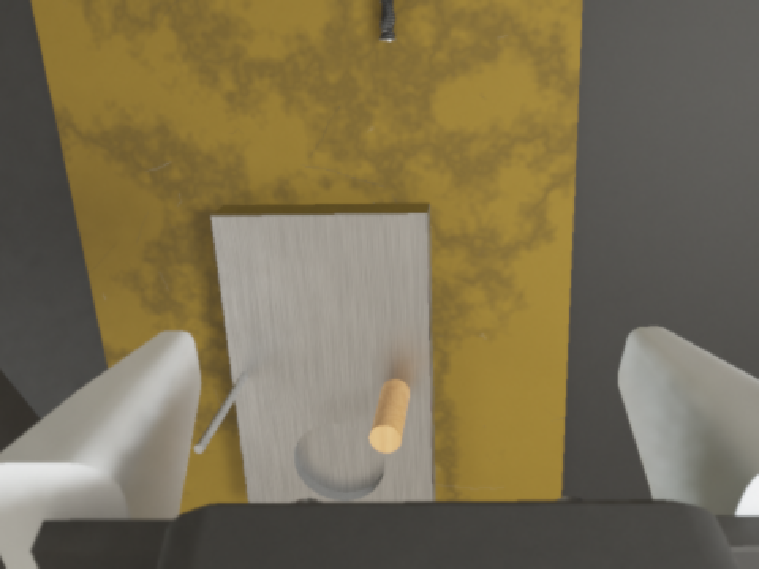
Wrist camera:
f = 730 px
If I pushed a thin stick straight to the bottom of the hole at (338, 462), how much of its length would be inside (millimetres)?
8
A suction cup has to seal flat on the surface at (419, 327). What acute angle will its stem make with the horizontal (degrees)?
89
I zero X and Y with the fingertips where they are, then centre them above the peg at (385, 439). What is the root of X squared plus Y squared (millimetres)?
123
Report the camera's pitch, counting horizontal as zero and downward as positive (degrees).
67
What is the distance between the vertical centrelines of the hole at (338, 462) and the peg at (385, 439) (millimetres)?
56
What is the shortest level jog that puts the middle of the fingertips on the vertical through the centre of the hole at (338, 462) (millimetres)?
176
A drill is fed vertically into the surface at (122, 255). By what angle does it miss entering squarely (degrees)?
0
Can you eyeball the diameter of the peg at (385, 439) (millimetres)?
15
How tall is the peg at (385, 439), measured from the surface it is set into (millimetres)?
43
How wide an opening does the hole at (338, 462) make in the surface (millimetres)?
50
